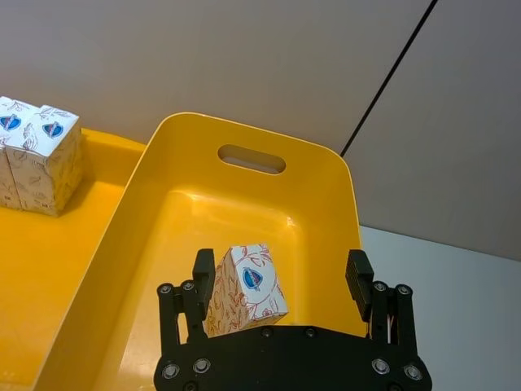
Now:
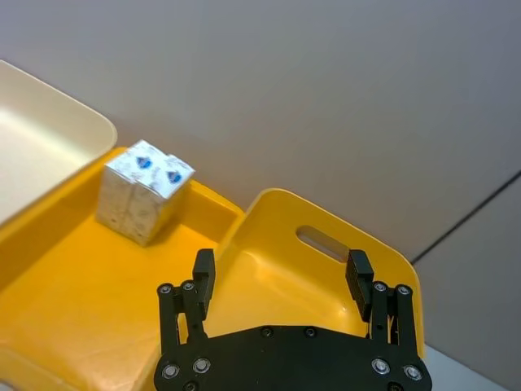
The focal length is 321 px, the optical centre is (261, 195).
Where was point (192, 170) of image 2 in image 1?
[75, 117]
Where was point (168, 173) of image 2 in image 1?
[45, 127]
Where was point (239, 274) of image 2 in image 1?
[174, 216]
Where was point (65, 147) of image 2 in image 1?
out of view
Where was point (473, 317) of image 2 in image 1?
[411, 191]
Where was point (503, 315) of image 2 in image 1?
[437, 181]
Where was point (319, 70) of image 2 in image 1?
out of view
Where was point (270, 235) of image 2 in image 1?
[194, 167]
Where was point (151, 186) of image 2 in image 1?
[25, 146]
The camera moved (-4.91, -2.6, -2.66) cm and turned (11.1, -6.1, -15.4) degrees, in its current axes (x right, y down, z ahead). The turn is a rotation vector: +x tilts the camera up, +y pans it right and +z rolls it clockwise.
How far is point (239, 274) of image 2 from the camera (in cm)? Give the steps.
In image 1: (174, 216)
Lens distortion: small
Without the rotation = (174, 216) rotated by (-11.1, 6.1, 15.4) degrees = (197, 258)
Shift in x = 197 - 239 = -42 px
Pixels from centre = 197 - 261 = -64 px
Depth = (focal length · move right - pixels from centre · move ahead) / shift = (321 · (-4.91) - (-64) · (-2.66)) / (-42) = (-1576.11 - 170.24) / (-42) = -1746.35 / (-42) = 41.6 cm
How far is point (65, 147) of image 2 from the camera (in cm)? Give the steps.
In image 1: out of view, so can't triangulate
Estimated depth ≈ 44.1 cm
